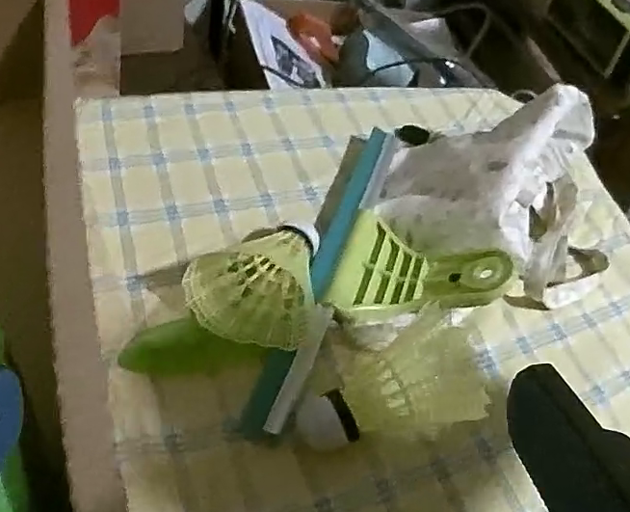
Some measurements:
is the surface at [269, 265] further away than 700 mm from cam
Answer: no
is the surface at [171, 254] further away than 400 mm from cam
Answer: no
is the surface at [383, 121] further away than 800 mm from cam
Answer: no
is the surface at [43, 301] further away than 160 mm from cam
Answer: yes
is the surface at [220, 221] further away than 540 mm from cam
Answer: no
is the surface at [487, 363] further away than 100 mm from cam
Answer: yes
